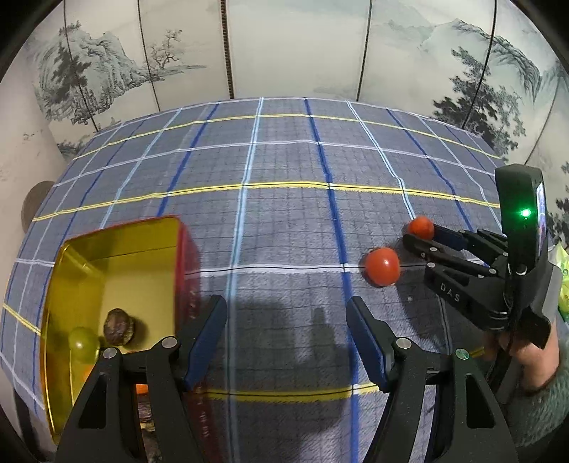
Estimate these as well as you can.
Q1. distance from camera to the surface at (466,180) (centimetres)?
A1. Somewhere near 29.1 cm.

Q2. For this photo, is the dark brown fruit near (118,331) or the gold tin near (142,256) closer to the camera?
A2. The dark brown fruit.

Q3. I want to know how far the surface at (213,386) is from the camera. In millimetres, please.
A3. Close to 137 mm.

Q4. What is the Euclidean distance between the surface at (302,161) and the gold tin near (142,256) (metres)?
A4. 0.233 m

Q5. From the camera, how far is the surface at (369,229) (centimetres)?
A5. Close to 22.2 cm.

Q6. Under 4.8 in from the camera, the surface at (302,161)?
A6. No.

